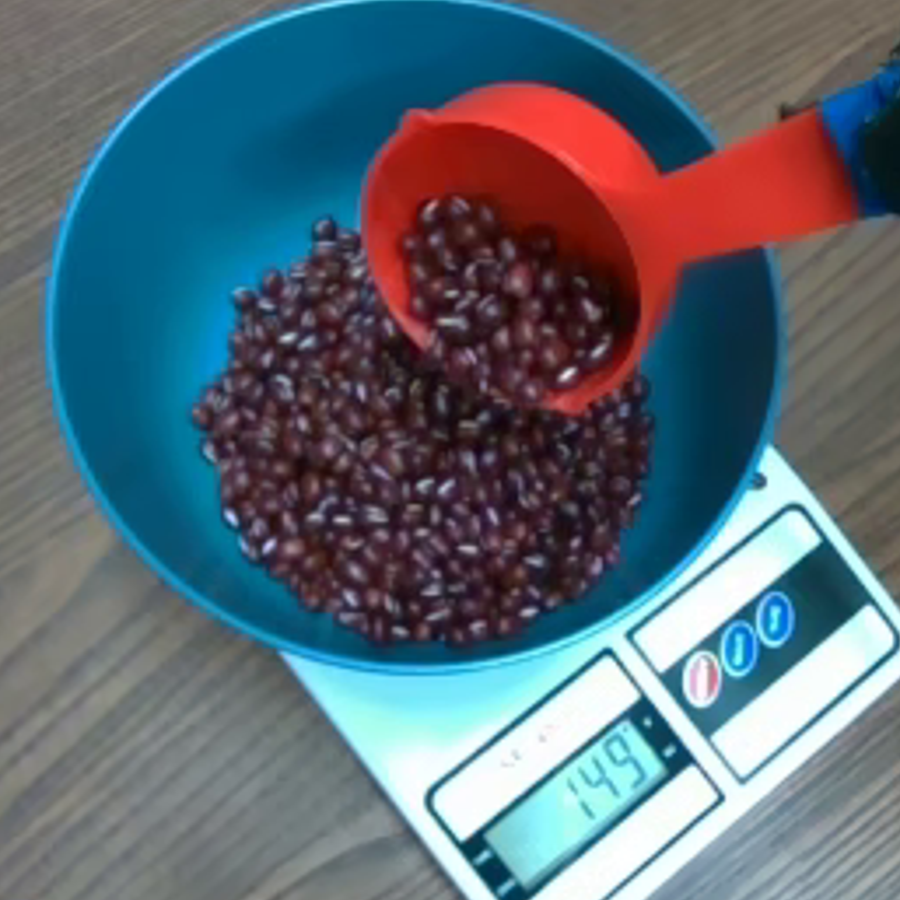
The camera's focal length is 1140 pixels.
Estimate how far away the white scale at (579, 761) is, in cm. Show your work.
Actual span ≈ 15.2 cm
Edges: (410, 825), (823, 513)
Span in the image = √((823 − 410)² + (825 − 513)²) = 518 px
Depth = focal length × actual span ÷ span in the image = 1140 × 15.2 ÷ 518 = 33.5 cm
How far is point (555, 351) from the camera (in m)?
0.229
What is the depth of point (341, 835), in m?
0.328
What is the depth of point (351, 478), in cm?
29.1
